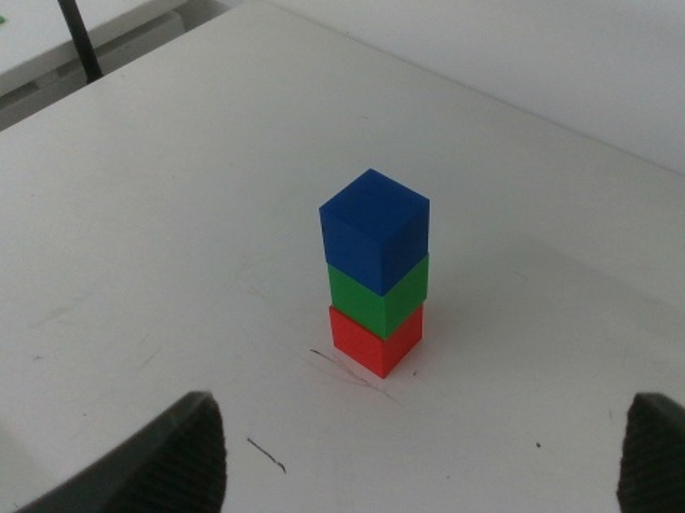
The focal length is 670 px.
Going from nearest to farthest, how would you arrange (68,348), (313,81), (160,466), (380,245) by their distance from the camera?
(160,466)
(380,245)
(68,348)
(313,81)

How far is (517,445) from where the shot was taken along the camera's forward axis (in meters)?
0.462

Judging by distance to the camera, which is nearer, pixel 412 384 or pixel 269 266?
pixel 412 384

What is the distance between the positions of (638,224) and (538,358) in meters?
0.178

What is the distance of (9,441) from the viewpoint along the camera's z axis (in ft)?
1.609

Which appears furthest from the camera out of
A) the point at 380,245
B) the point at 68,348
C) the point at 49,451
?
the point at 68,348

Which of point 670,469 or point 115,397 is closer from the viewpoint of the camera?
point 670,469

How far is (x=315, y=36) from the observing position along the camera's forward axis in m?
0.822

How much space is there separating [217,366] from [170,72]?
1.344 feet

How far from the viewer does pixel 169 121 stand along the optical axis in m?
0.724

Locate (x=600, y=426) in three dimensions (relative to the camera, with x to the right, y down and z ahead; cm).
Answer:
(18.4, 12.2, 46.8)

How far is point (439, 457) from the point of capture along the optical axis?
1.505 ft

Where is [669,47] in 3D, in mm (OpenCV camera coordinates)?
(286, -183, 569)

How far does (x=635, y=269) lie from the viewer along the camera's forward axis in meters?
0.556

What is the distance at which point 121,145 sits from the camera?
0.703m

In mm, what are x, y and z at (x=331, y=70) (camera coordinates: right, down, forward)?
(-12, -214, 771)

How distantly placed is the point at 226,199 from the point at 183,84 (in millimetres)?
202

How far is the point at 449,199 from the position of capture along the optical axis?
2.036ft

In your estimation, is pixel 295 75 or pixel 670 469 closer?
pixel 670 469

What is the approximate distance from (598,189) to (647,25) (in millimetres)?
149

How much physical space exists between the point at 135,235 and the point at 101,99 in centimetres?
22.2

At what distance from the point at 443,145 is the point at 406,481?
0.351 metres

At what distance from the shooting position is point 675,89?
23.14 inches
